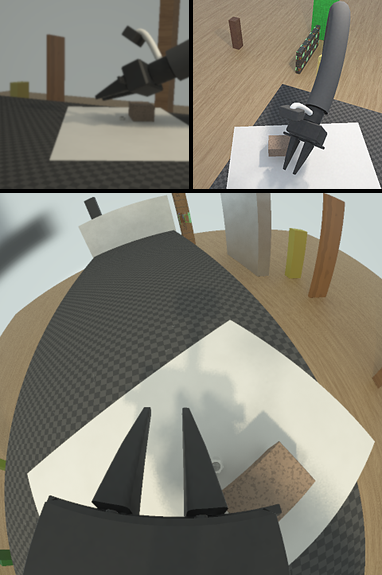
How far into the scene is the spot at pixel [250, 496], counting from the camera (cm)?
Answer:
roughly 10.6 cm
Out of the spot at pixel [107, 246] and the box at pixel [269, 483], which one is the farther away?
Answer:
the spot at pixel [107, 246]
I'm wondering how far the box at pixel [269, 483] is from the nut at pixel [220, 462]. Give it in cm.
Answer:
roughly 5.1 cm
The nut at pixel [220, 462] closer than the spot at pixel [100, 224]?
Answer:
yes
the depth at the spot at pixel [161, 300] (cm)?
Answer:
roughly 31.0 cm
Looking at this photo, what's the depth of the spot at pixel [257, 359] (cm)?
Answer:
roughly 21.0 cm
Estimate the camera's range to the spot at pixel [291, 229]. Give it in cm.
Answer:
roughly 107.5 cm
